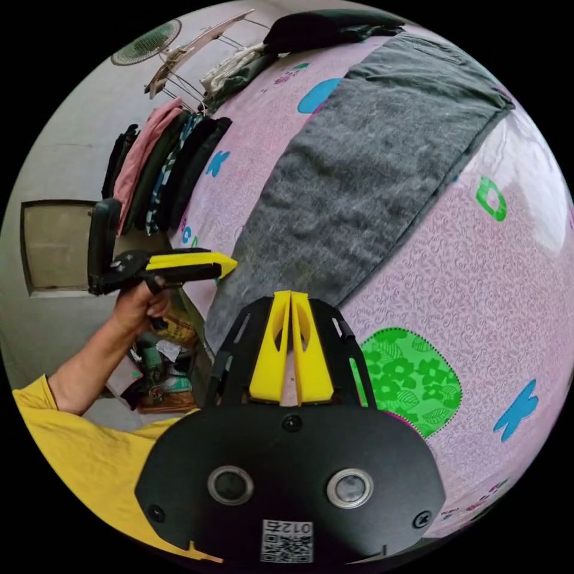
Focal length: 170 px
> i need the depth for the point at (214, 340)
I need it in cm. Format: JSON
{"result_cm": 23.8}
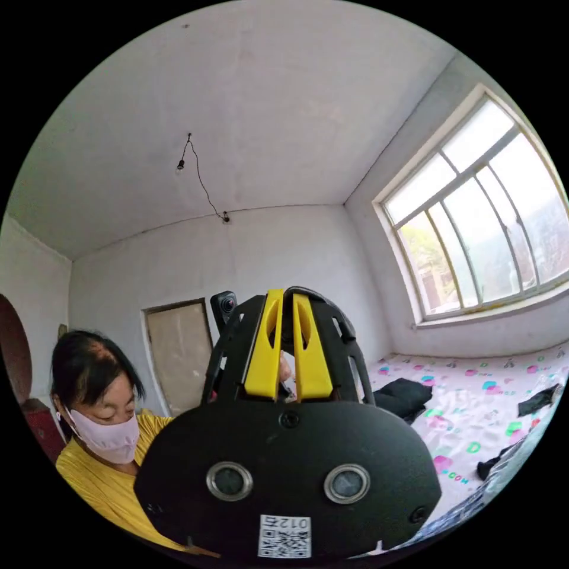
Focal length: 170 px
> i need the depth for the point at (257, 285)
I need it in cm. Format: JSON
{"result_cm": 248.4}
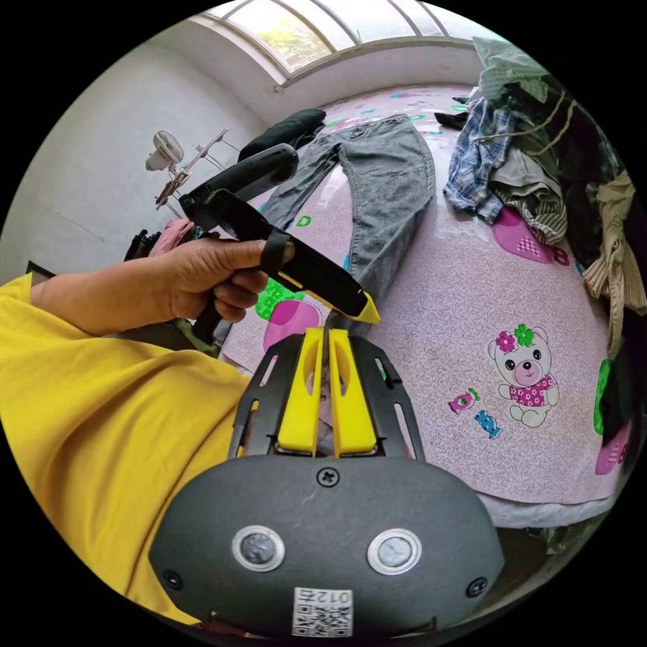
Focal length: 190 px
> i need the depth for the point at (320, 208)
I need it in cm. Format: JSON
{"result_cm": 41.4}
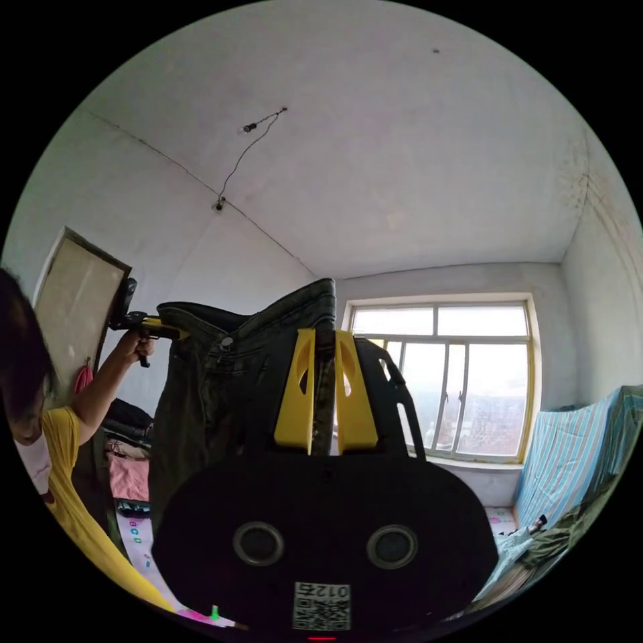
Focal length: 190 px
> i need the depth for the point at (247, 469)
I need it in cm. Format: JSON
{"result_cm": 4.3}
